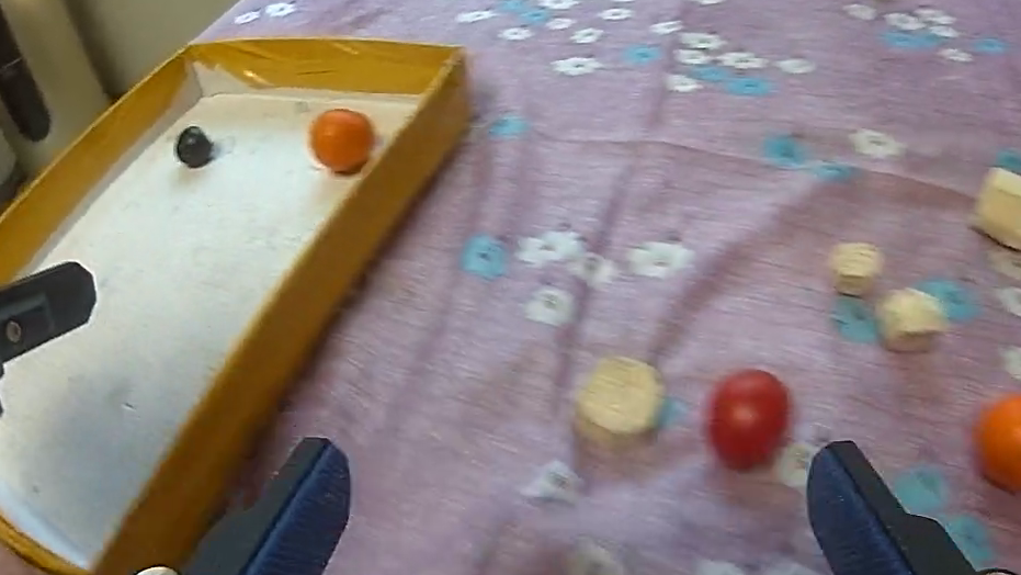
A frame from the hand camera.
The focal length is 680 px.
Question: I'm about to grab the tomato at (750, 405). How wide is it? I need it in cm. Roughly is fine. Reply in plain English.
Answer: To grasp the tomato at (750, 405), the gripper must open about 3cm.

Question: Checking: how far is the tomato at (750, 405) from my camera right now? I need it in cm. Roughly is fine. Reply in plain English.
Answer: In camera coordinates, the tomato at (750, 405) has a depth of 21cm.

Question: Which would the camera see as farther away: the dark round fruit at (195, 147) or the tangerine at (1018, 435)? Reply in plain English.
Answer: Between the dark round fruit at (195, 147) and the tangerine at (1018, 435), the more distant from the lens is the dark round fruit.

